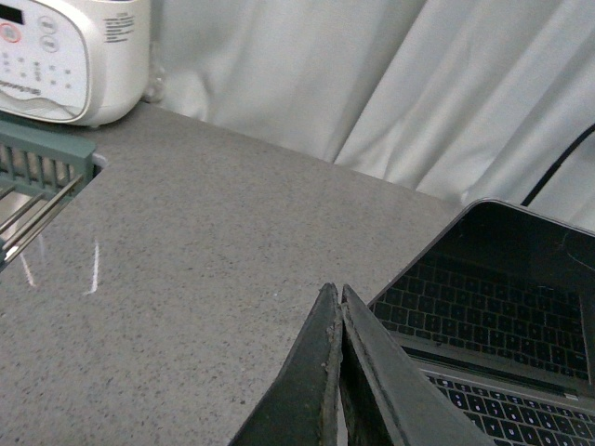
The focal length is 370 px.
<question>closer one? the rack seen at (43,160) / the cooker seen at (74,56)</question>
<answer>The cooker, I think.</answer>
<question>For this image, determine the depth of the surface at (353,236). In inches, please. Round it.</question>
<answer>Estimated at 20 inches.</answer>
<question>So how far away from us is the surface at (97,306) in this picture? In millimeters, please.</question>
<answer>Roughly 310 millimeters.</answer>
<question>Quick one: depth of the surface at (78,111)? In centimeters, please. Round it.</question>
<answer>It's roughly 45 centimeters from the lens.</answer>
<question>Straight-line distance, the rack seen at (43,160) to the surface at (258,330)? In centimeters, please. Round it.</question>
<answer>It comes to 36 centimeters.</answer>
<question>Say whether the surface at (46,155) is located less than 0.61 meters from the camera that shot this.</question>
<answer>Yes.</answer>
